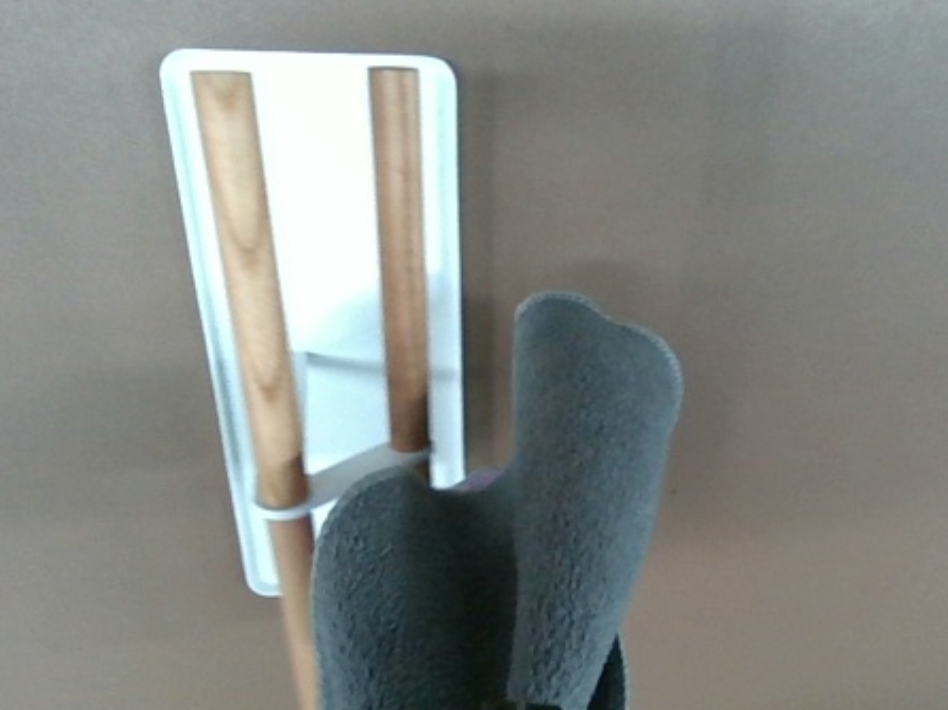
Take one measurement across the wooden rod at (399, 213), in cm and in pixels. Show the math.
Physical span ≈ 11.8 cm
Edge pixels: (394, 68), (408, 450)
Span in pixels = √((408 - 394)² + (450 - 68)²) = 382 px
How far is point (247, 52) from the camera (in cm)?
30.0
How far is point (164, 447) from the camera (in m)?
0.367
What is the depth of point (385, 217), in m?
0.244
